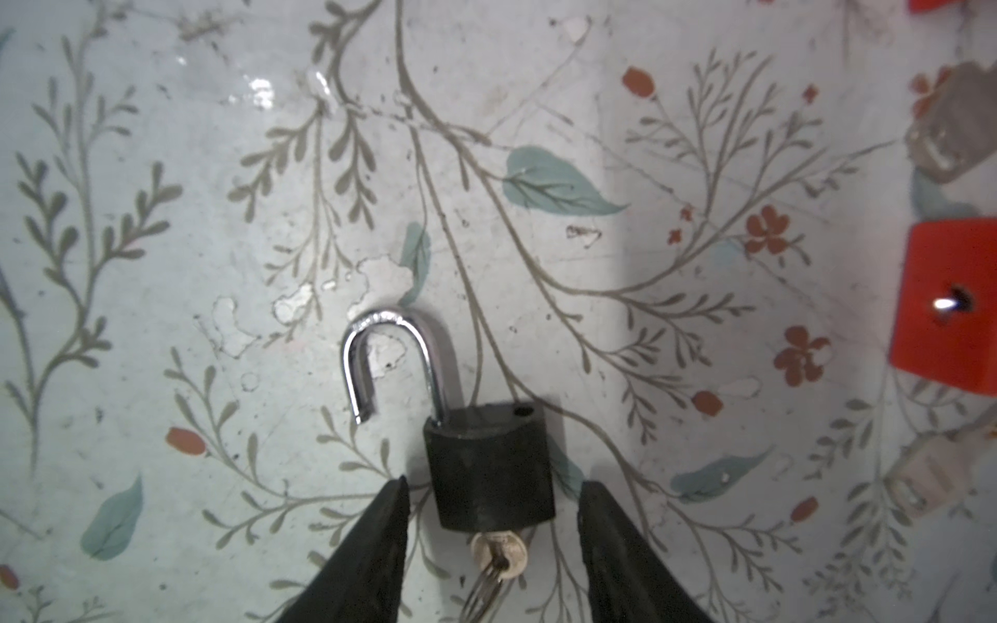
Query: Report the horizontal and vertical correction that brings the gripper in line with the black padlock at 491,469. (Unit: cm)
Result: Shift it 0.0 centimeters to the right and 1.1 centimeters up.
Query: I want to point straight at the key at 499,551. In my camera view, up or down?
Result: Shift down, then it points at the key at 499,551.
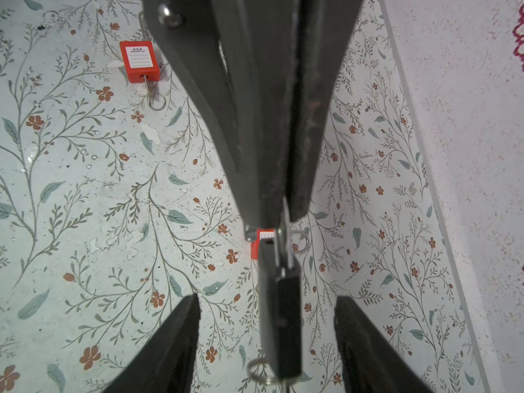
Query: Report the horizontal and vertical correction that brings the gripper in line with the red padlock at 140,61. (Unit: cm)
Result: Shift it 16.3 centimeters to the left and 6.9 centimeters up.
